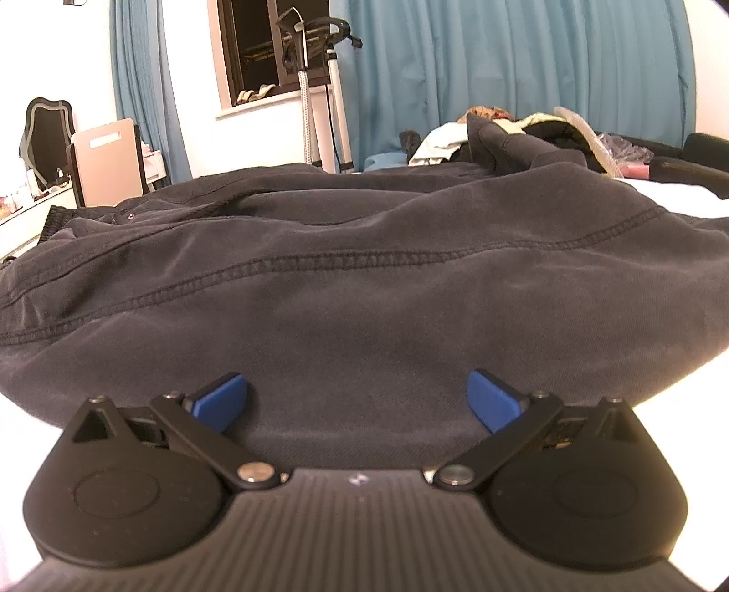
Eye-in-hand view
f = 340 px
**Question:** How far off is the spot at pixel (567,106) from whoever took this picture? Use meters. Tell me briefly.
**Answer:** About 1.05m from the camera.

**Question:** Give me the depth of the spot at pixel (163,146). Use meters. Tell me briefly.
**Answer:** 1.52m.

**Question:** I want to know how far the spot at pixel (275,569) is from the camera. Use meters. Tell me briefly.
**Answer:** 0.04m, roughly.

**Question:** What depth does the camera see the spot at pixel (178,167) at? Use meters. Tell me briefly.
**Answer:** It's about 1.62m away.

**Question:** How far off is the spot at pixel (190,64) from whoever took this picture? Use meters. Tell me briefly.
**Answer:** Its depth is about 1.34m.

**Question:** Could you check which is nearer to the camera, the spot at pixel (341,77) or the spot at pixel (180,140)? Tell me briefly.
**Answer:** The nearer one is the spot at pixel (341,77).

